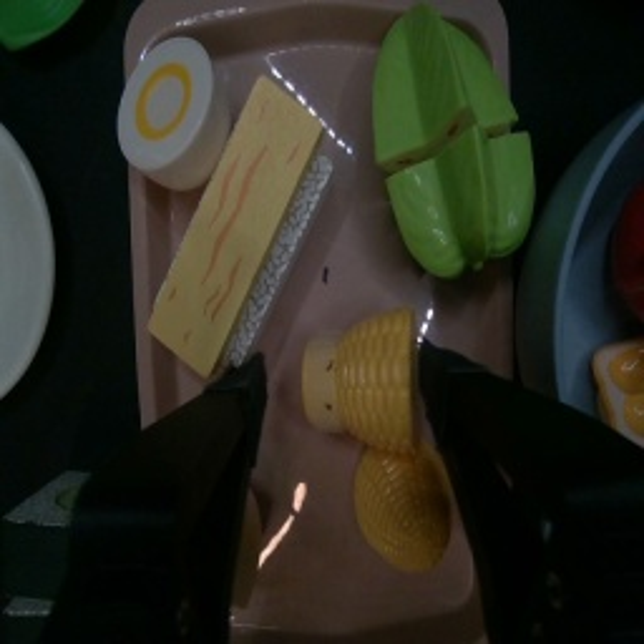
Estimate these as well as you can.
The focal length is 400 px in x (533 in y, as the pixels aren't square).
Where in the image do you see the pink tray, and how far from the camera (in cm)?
(184, 388), 18 cm
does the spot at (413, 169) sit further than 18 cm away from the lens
no
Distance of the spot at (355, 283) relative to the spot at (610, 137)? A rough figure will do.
approx. 10 cm
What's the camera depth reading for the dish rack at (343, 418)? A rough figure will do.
No dish rack in view, so I can't say.
